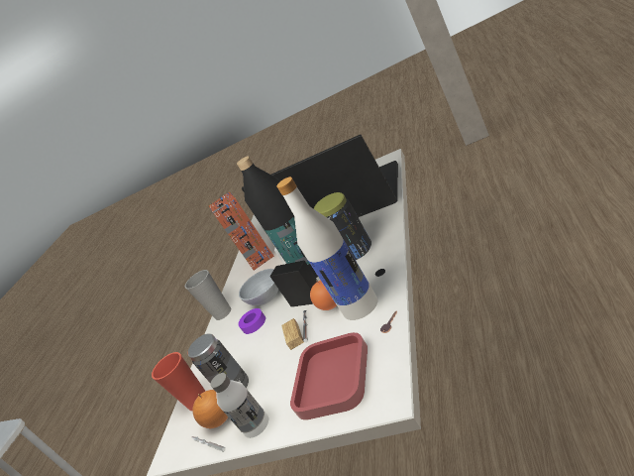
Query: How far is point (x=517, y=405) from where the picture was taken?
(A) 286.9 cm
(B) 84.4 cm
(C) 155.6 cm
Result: (C)
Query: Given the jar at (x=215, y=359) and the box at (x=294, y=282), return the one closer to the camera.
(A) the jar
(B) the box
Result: (A)
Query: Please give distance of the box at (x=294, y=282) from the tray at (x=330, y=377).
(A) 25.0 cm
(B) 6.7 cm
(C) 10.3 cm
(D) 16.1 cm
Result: (A)
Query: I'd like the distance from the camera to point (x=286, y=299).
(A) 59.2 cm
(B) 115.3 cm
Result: (B)
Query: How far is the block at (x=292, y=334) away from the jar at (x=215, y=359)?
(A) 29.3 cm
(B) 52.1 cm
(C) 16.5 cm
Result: (C)
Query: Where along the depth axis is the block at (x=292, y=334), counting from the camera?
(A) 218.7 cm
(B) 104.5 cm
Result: (B)
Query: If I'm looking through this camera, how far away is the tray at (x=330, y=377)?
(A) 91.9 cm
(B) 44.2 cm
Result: (A)
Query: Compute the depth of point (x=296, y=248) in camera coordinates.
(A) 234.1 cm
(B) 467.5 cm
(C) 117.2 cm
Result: (C)
